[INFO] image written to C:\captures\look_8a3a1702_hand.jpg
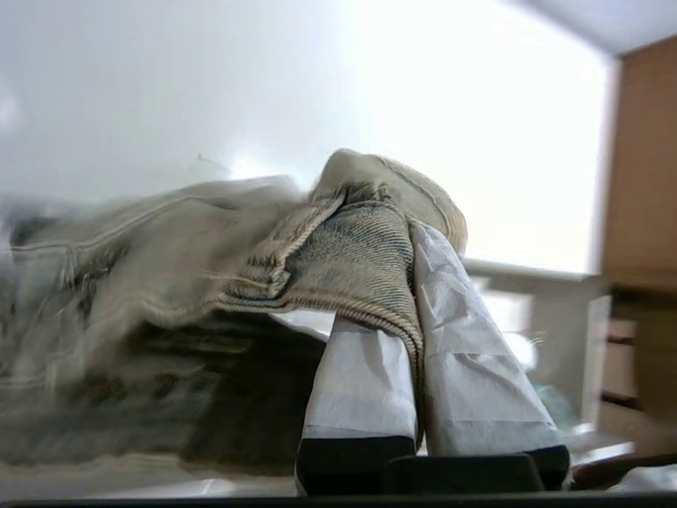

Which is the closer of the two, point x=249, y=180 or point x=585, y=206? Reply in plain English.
I'd say point x=249, y=180.
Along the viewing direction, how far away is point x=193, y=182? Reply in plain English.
Its depth is about 42.7 cm.
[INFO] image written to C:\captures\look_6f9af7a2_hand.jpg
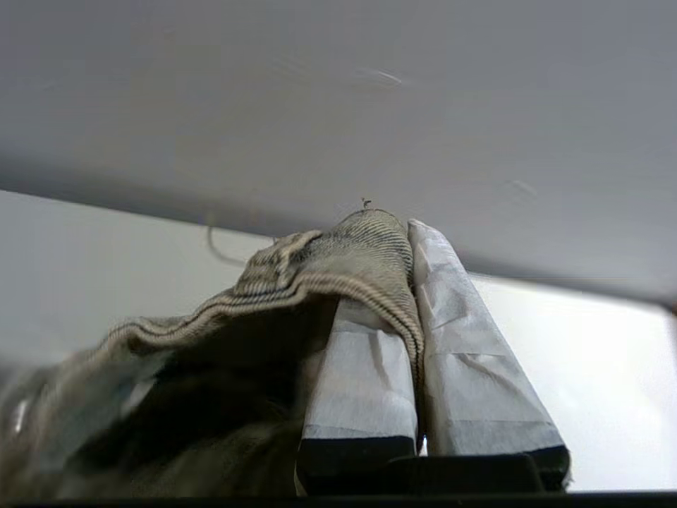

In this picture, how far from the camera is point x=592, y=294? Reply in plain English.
Its depth is about 57.5 cm.
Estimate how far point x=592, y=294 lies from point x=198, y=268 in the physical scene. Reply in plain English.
About 47.6 cm apart.
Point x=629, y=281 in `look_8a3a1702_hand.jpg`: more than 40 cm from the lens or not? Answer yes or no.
Yes
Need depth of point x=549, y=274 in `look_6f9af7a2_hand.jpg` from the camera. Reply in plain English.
Looks like 52.8 cm.
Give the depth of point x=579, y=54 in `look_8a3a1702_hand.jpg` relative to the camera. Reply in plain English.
Somewhere near 67.2 cm.
